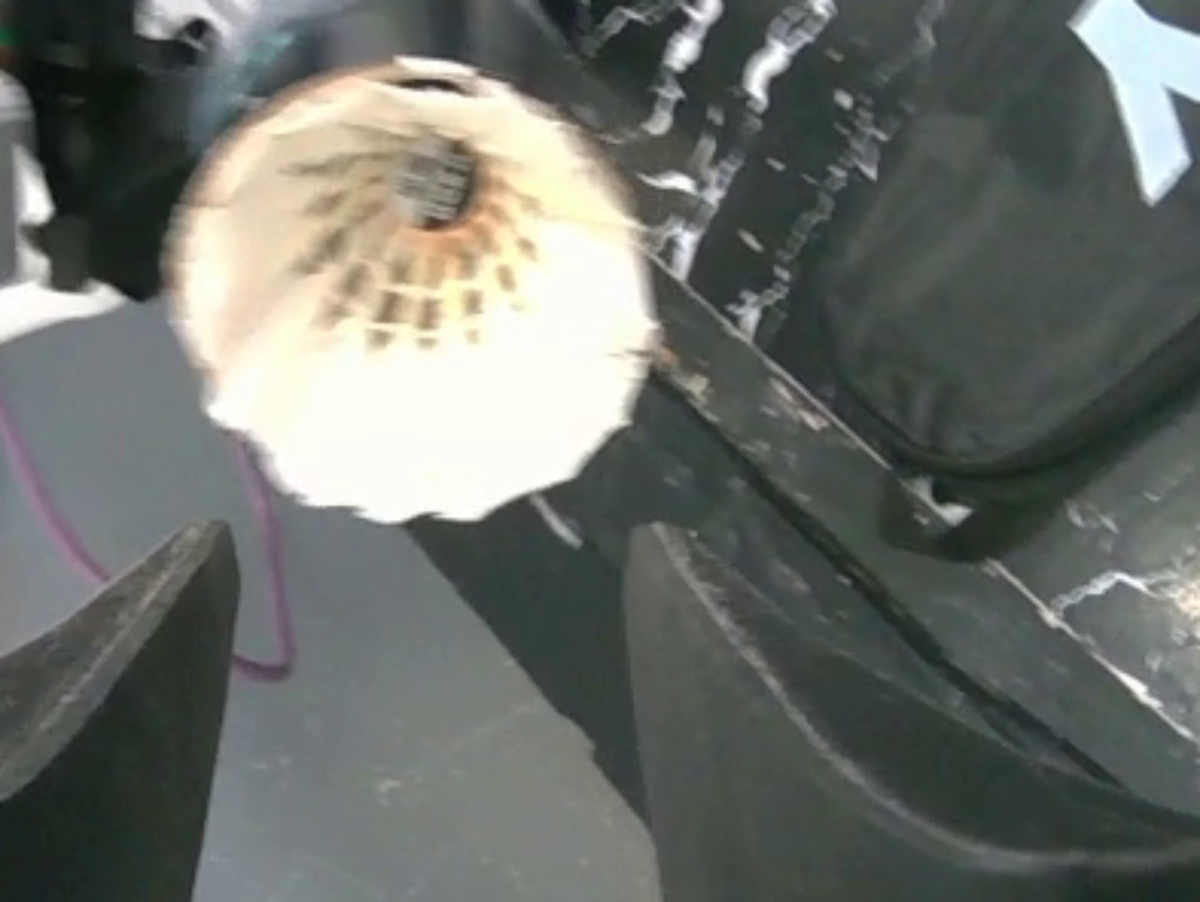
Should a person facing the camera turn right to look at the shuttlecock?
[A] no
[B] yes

[B] yes

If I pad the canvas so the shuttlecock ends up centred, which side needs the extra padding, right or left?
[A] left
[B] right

[A] left

